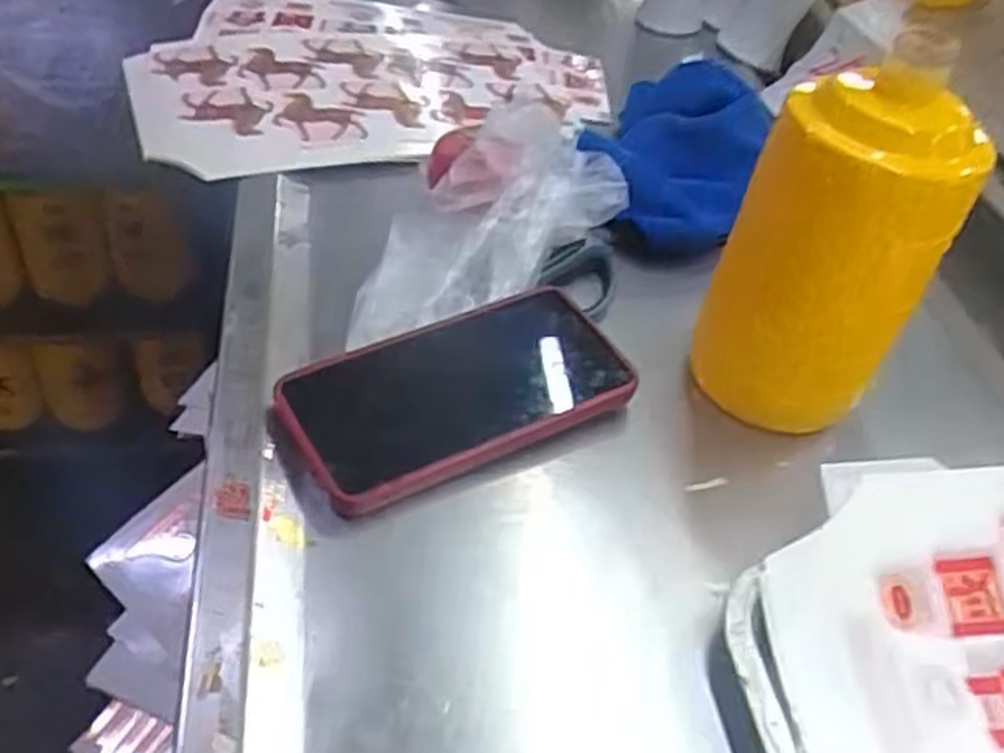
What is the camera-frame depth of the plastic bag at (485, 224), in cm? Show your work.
Edge pixels: (346, 348), (579, 151)
True size across the view ~ 16.9 cm
Size in the image = sqrt((579 - 346)**2 + (348 - 151)**2) = 305 px
Focal length ~ 930 px
Depth = focal length * true size / size in the image = 930 * 16.9 / 305 = 51.5 cm
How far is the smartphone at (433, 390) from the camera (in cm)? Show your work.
Edge pixels: (299, 458), (602, 332)
True size across the view ~ 16.0 cm
Size in the image = sqrt((602 - 299)**2 + (458 - 332)**2) = 328 px
Depth = focal length * true size / size in the image = 930 * 16.0 / 328 = 45.4 cm
